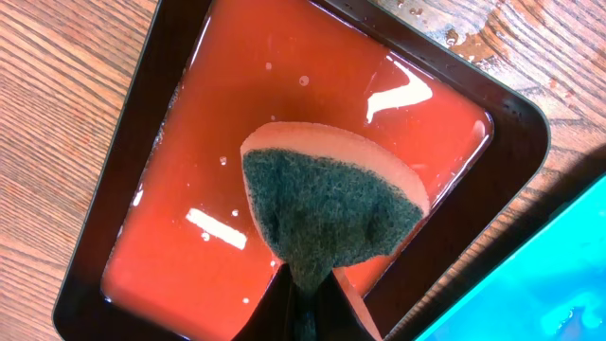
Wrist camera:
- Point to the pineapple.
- not in view
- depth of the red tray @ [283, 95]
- about 17.7 cm
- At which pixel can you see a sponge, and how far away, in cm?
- [330, 213], 8.3 cm
